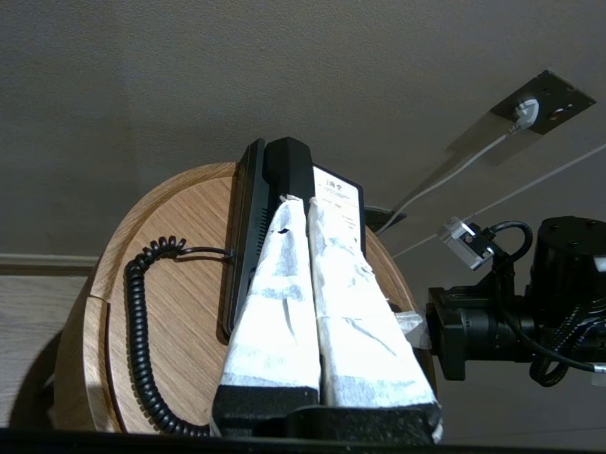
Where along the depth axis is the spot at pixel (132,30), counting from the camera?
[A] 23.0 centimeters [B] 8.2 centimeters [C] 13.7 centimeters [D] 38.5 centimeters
[D] 38.5 centimeters

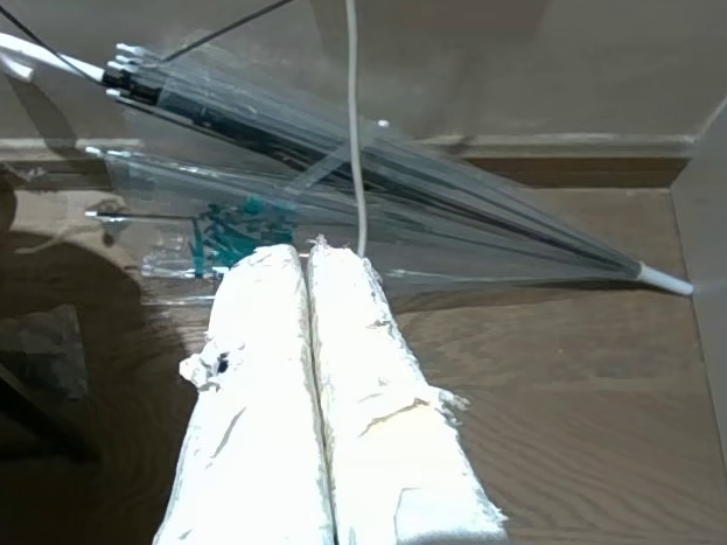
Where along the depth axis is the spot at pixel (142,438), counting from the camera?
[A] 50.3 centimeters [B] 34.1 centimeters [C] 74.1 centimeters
[C] 74.1 centimeters

